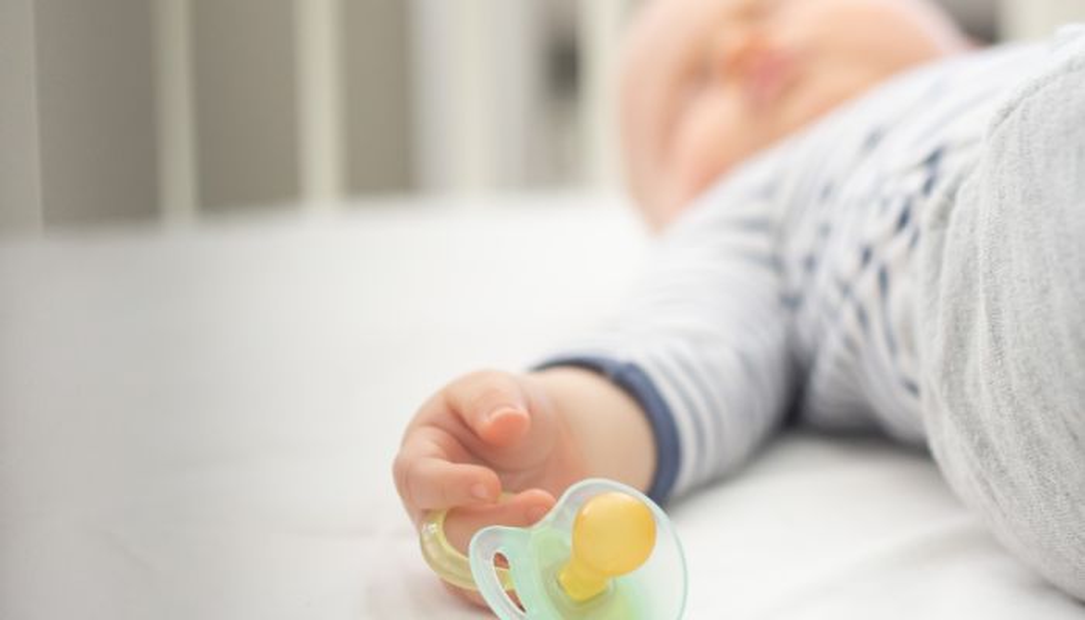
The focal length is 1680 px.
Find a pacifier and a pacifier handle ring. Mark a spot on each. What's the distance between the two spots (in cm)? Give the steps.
Pacifier: pixel (574, 560), depth ≈ 37.0 cm
Pacifier handle ring: pixel (451, 555), depth ≈ 39.5 cm
Gap across the image ≈ 2.8 cm
Depth gap = 39.5 - 37.0 = 2.5 cm
Straight-line distance = sqrt(gap across the image^2 + depth gap^2) = sqrt(2.8^2 + 2.5^2) = 3.8 cm
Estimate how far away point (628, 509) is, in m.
0.364
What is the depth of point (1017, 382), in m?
0.386
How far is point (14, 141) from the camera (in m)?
0.375
